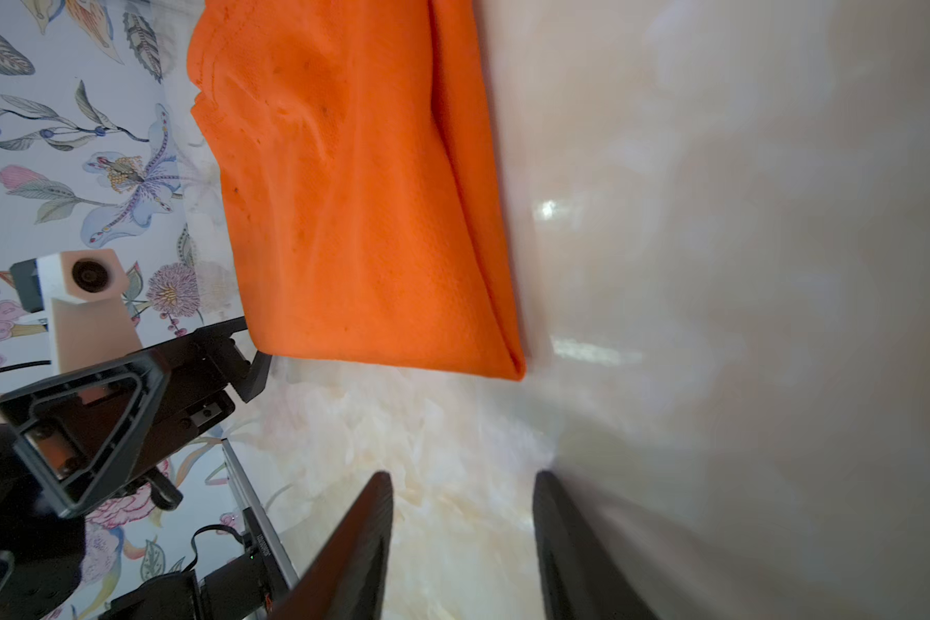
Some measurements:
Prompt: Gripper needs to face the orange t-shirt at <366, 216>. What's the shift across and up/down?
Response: Left 0.032 m; up 0.062 m

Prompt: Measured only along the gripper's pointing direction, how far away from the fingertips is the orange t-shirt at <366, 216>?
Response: Roughly 0.044 m

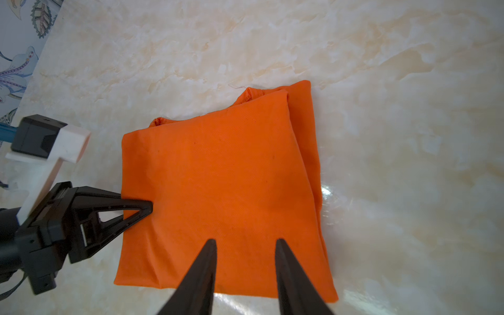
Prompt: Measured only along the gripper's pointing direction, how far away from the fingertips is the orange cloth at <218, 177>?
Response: Roughly 0.108 m

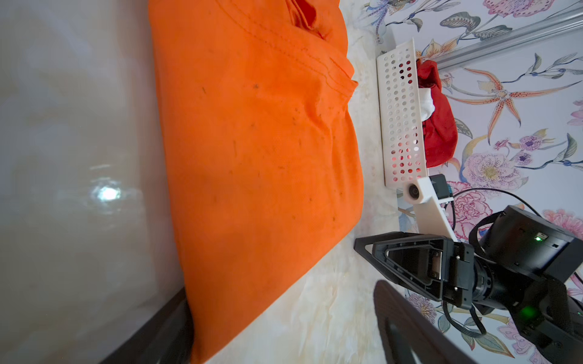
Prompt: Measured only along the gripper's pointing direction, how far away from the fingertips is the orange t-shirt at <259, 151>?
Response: Roughly 0.042 m

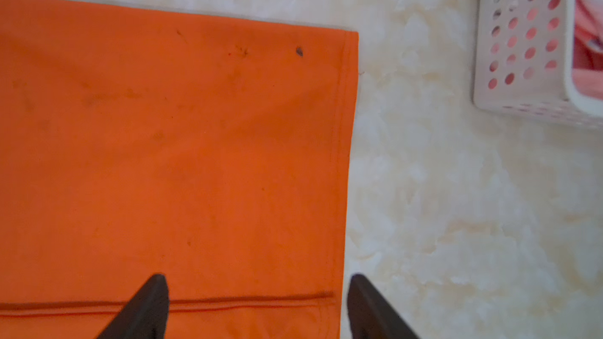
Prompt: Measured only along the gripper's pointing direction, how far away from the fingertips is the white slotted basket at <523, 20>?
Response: Roughly 0.174 m

